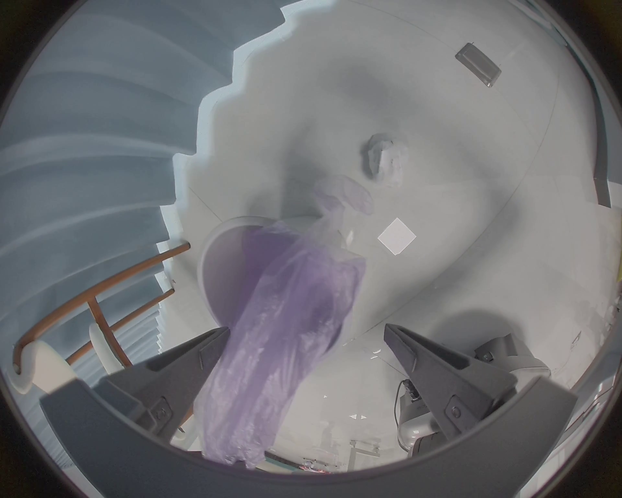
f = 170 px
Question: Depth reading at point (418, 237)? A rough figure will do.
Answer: 34 cm

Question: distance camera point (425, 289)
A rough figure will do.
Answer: 36 cm

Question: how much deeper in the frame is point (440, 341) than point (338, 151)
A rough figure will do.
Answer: 5 cm

